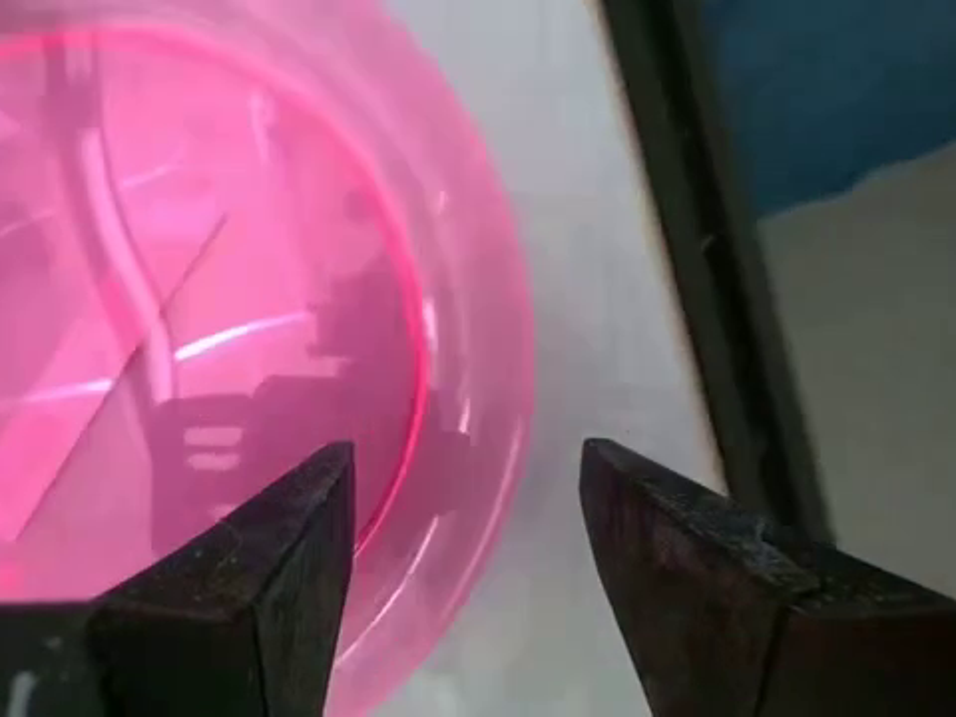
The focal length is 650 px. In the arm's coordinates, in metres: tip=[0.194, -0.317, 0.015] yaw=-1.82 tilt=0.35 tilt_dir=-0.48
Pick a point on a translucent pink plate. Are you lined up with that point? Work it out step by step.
Translucent pink plate: at (152, 275)
Going straight down, the gripper lands at: (461, 467)
Offset right in the image ≈ -0.056 m
Offset up in the image ≈ 0.035 m
Image right, in the arm's axes = (cos(yaw), sin(yaw)) = (cos(-1.82), sin(-1.82)) = (-0.247, -0.969)
Image up, in the arm's axes = (-sin(yaw), cos(yaw)) = (0.969, -0.247)
Move = offset right × image right + offset up × image up = -0.056 × (-0.247, -0.969) + 0.035 × (0.969, -0.247) = (0.048, 0.046) m
Target = tip + move = (0.194, -0.317) + (0.048, 0.046) = (0.242, -0.271) m
Length of the move = √(0.048² + 0.046²) = 0.066 m
Lined up (within 0.02 m)? 0.066 ≥ 0.02, so no
